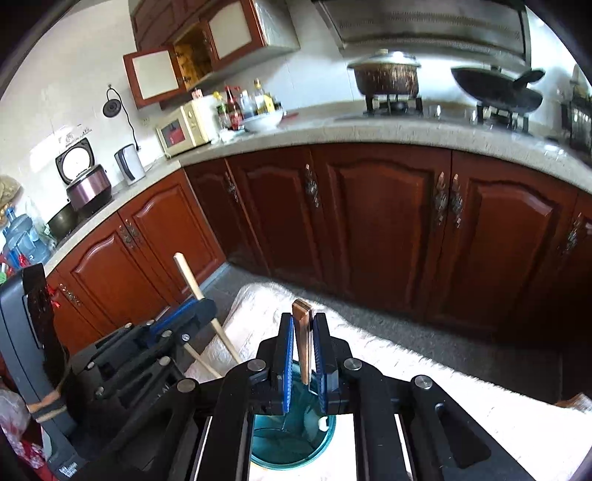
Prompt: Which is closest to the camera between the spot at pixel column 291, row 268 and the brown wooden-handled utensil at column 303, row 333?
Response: The brown wooden-handled utensil at column 303, row 333

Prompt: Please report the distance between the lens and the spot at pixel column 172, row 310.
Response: 118.1 cm

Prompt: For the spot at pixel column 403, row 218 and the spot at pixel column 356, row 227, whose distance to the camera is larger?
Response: The spot at pixel column 356, row 227

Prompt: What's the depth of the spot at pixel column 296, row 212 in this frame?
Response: 82.1 cm

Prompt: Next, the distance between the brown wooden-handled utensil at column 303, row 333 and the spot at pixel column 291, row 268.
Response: 96.6 cm

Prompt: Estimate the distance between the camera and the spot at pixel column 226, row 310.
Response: 121.1 cm

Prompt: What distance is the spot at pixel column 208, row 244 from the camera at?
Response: 129.9 cm

